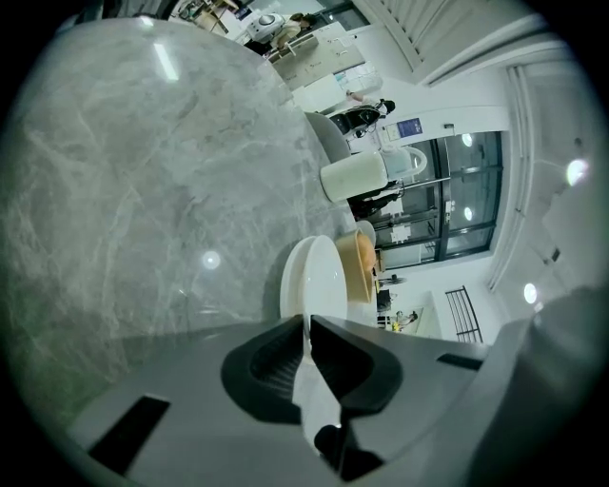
| greater camera distance (the point at (412, 196), the point at (279, 262)) | The point at (412, 196) |
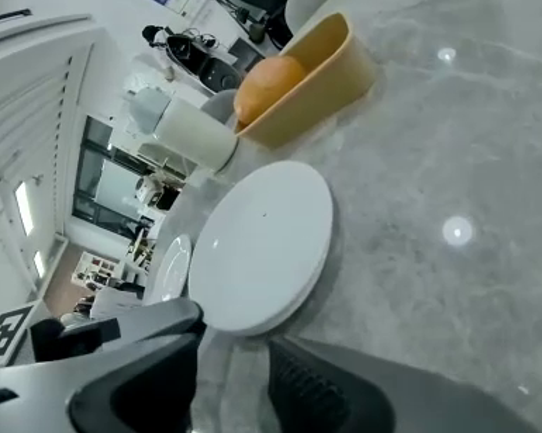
| greater camera distance (the point at (80, 172), the point at (303, 260)) | The point at (80, 172) |
